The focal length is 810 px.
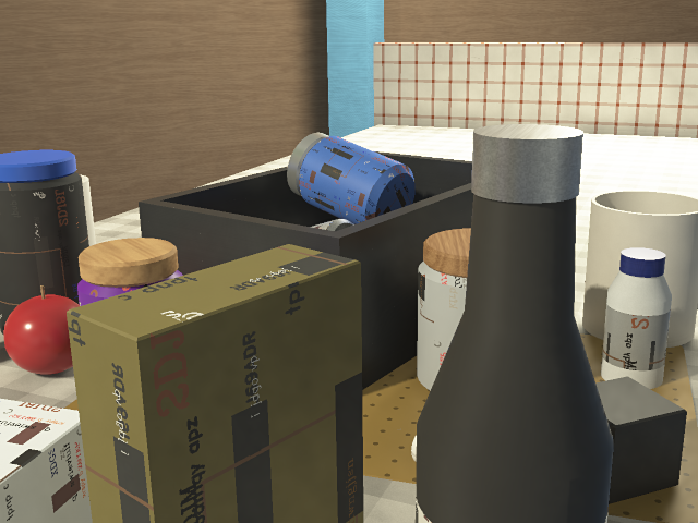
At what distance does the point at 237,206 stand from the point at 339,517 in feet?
1.445

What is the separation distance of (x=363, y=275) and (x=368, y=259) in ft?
0.037

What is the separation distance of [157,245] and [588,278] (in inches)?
14.50

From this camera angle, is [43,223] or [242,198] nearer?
[43,223]

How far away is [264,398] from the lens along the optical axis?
27.7 cm

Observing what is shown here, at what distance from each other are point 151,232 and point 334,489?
0.383 meters

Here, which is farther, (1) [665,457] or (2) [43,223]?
(2) [43,223]

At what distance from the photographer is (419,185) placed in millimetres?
830

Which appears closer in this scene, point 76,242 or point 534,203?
point 534,203

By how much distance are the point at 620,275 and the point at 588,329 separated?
118 millimetres

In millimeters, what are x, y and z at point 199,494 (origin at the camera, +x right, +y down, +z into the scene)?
(-48, 75, 262)

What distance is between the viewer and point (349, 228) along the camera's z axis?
0.560 metres

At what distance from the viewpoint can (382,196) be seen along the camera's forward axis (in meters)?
0.666

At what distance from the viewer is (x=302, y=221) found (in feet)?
2.639

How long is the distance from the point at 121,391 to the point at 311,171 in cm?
46.8

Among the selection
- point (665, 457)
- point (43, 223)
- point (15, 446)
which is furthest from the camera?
point (43, 223)

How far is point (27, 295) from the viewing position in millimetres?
665

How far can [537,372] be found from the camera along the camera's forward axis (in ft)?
0.744

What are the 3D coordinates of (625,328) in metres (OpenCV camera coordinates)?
(0.195, 0.047, 0.575)

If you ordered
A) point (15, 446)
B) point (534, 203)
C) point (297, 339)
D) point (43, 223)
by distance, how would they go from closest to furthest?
point (534, 203)
point (297, 339)
point (15, 446)
point (43, 223)

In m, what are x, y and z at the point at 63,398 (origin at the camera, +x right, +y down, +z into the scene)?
(-0.206, 0.099, 0.588)

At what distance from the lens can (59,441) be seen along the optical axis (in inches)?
13.37

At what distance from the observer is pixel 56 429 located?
13.62 inches
